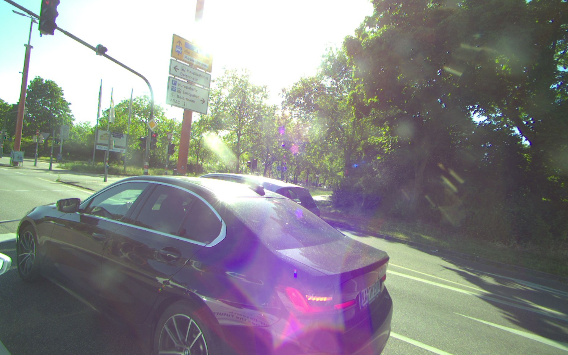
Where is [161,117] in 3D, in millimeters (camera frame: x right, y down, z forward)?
(-16932, -8944, 39994)

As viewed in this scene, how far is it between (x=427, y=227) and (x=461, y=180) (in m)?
5.35

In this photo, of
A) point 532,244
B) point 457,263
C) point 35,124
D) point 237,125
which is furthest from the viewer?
point 35,124

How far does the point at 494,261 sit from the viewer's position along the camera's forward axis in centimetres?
877

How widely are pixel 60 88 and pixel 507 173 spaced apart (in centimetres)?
7085

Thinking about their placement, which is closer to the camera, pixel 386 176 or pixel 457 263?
pixel 457 263

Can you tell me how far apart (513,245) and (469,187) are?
10.5ft

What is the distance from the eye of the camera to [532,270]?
8.17 meters

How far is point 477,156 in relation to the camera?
48.2 feet

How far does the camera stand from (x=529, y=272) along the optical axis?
820 centimetres

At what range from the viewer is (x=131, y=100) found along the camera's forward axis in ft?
116

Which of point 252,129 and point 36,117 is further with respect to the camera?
point 36,117

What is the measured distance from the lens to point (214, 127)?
33.6 metres

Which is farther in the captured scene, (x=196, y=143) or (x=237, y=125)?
(x=196, y=143)

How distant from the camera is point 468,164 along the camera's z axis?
15.7 meters

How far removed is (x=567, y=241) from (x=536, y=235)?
994mm

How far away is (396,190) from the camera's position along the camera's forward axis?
15841 millimetres

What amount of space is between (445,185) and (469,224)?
152 inches

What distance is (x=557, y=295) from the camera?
6260 millimetres

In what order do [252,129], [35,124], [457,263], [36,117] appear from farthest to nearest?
[35,124] → [36,117] → [252,129] → [457,263]

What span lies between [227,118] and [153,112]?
557 inches

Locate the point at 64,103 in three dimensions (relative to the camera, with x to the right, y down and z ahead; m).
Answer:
(-41.97, -15.05, 55.59)

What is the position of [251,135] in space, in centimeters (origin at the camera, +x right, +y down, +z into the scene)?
(-394, -548, 3353)
